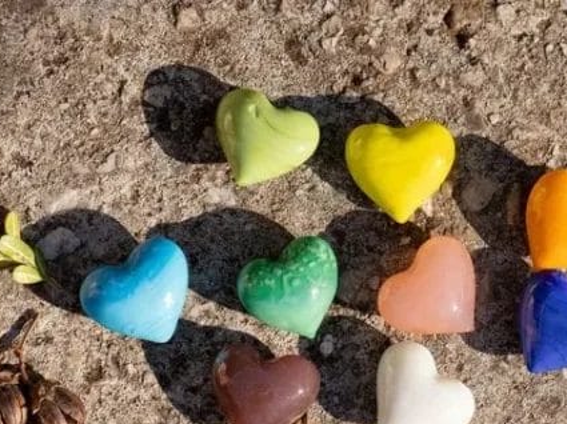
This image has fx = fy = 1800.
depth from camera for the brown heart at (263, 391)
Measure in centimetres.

about 34.3 centimetres

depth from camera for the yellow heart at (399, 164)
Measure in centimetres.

about 34.2 centimetres

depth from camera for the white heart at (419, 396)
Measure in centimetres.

about 34.6 centimetres

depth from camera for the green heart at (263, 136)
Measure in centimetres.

about 33.9 centimetres

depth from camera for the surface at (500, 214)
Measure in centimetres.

about 35.7 centimetres

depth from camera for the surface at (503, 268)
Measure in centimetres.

about 35.8 centimetres

